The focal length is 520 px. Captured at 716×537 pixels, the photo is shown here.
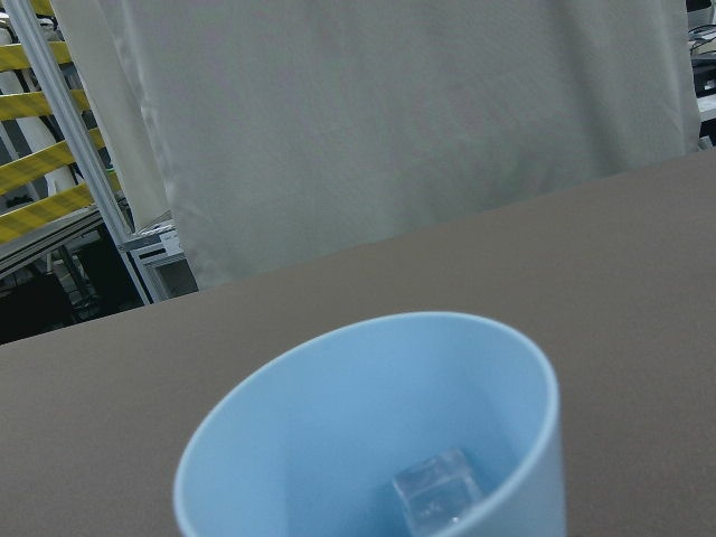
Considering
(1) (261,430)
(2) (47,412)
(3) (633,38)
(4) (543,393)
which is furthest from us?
(3) (633,38)

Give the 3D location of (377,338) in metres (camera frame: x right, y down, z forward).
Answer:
(0.005, 0.018, 0.144)

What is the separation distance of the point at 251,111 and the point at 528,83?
0.522 meters

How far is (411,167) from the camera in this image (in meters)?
1.015

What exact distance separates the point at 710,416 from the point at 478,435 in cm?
10.3

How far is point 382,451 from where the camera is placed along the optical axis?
5.90 inches

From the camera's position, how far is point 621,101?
0.952 m

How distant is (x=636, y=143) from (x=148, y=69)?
91.7 centimetres

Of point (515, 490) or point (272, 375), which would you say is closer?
point (515, 490)

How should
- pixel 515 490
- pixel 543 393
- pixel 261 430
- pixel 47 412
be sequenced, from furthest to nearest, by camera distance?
pixel 47 412
pixel 261 430
pixel 543 393
pixel 515 490

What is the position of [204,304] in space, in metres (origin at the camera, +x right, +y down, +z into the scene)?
(-0.141, 0.030, 0.475)

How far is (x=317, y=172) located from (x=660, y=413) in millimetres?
882

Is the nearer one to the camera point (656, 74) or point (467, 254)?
point (467, 254)

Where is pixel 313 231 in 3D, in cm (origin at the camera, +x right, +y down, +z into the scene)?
(-9.0, -8.2, 104.9)

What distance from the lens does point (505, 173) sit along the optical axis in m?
1.018

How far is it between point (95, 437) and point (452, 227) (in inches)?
12.56

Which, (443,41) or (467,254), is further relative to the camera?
(443,41)

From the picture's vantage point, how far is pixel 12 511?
257 mm

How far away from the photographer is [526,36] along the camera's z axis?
94.1 cm

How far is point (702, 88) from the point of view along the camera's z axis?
43.73 inches

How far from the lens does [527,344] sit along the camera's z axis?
112mm

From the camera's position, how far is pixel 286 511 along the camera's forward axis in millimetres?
135

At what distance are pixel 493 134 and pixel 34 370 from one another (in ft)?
2.776
